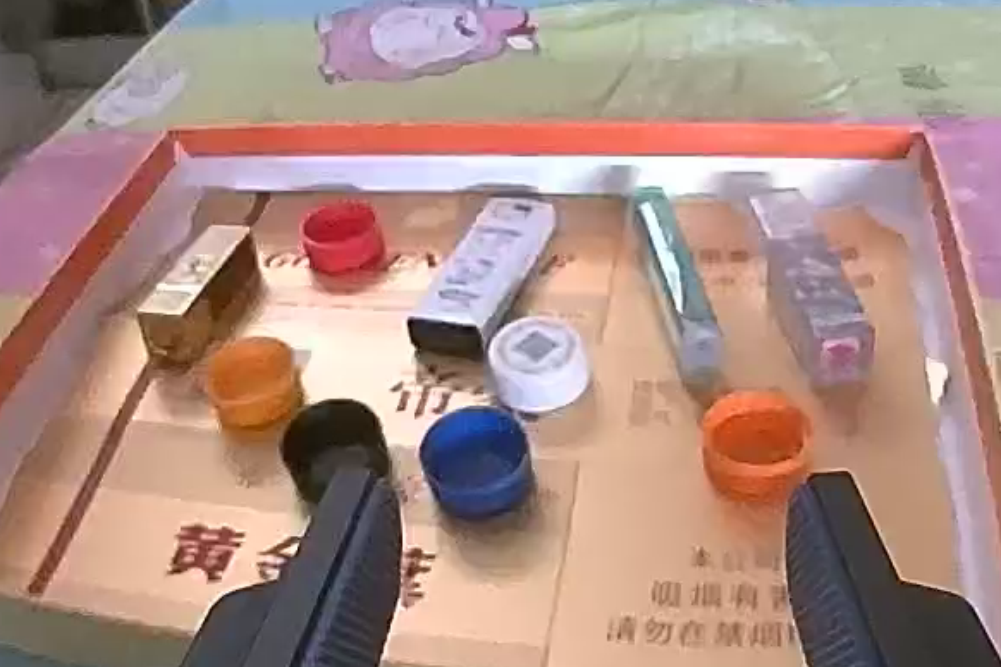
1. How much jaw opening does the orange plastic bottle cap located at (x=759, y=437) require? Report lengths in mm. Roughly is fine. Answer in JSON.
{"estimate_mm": 30}
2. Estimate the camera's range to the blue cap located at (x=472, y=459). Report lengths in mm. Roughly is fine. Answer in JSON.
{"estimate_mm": 291}
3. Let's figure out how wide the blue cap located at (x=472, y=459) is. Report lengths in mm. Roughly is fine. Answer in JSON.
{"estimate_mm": 30}
